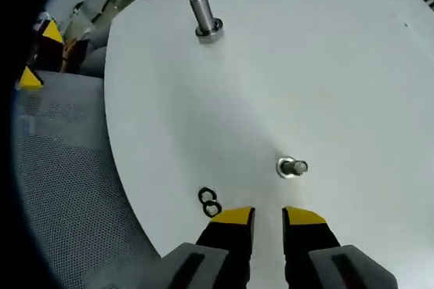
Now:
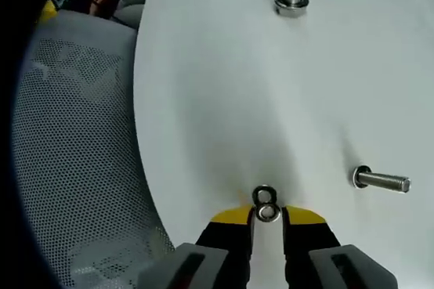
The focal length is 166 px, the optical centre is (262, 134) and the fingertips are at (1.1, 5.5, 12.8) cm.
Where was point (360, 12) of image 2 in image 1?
[281, 14]
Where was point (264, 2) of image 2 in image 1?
[188, 34]
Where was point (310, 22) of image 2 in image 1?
[230, 42]
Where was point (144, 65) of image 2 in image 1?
[112, 109]
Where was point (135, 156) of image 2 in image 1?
[117, 185]
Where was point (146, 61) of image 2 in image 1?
[112, 106]
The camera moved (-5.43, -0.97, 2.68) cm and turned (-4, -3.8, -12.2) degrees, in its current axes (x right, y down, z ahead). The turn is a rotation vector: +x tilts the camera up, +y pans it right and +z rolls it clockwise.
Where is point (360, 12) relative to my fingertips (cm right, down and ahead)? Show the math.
Same point in image 1: (281, 14)
Lens distortion: too large to triangulate
Estimated depth ≈ 14.5 cm
Right of the camera ≈ 12.9 cm
Down from the camera ≈ -16.2 cm
From the fingertips = (right, down, depth) - fingertips = (12.9, -16.2, 14.5) - (1.1, 5.5, 12.8) = (11.8, -21.7, 1.7) cm
If I closed now, would that point be between the fingertips? no
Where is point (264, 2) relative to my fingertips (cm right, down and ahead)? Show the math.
Same point in image 1: (188, 34)
Lens distortion: too large to triangulate
Estimated depth ≈ 14.8 cm
Right of the camera ≈ 0.2 cm
Down from the camera ≈ -15.3 cm
From the fingertips = (right, down, depth) - fingertips = (0.2, -15.3, 14.8) - (1.1, 5.5, 12.8) = (-0.9, -20.8, 2.0) cm
If I closed now, would that point be between the fingertips? no
